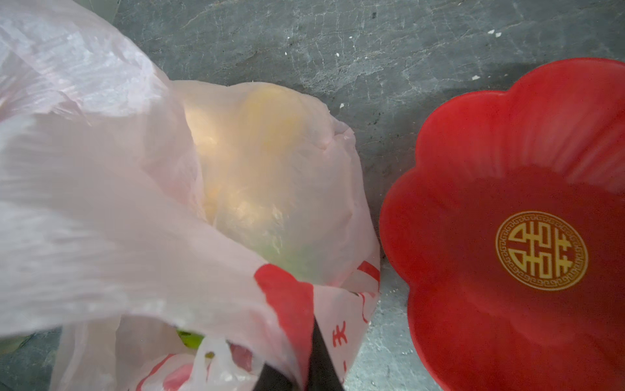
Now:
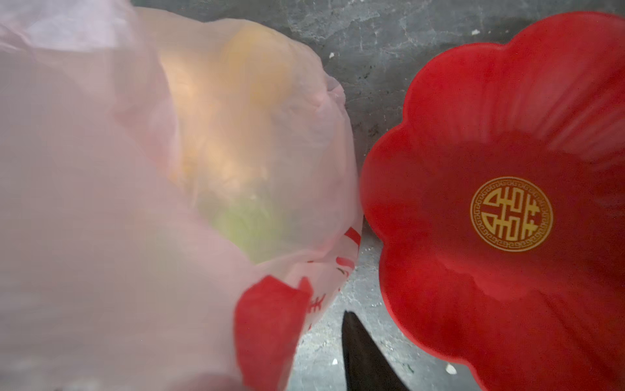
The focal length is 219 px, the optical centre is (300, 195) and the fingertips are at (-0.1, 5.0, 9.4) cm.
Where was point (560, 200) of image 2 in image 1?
[591, 234]
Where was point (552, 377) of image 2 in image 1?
out of view
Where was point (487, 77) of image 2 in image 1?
[494, 120]
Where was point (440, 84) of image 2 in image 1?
[449, 128]
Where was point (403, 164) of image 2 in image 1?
[420, 202]
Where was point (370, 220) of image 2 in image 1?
[393, 261]
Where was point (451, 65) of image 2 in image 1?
[457, 111]
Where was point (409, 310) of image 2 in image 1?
[444, 357]
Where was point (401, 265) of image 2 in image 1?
[429, 307]
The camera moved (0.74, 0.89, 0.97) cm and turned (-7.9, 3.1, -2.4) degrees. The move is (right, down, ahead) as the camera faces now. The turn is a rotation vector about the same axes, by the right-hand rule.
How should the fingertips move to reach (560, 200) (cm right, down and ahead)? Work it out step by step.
In image 1: (591, 234)
Lens distortion: small, but non-square pixels can throw off triangulation
Estimated depth ≈ 18.4 cm
Right of the camera = (x - centre x) · depth / focal length = (560 - 300) · 18.4 / 219 = 21.8 cm
Down from the camera = (y - centre y) · depth / focal length = (200 - 195) · 18.4 / 219 = 0.4 cm
Offset = (right, down, depth) - fingertips = (21.8, 0.4, 18.4) - (-0.1, 5.0, 9.4) = (21.9, -4.6, 9.0) cm
Between the fingers? no
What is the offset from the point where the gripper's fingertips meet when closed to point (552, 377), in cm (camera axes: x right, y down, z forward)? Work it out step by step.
In image 1: out of view, so can't triangulate
Estimated depth ≈ 14.7 cm
Right of the camera ≈ 17.0 cm
Down from the camera ≈ 11.4 cm
Offset = (right, down, depth) - fingertips = (17.0, 11.4, 14.7) - (-0.1, 5.0, 9.4) = (17.1, 6.4, 5.3) cm
Between the fingers? no
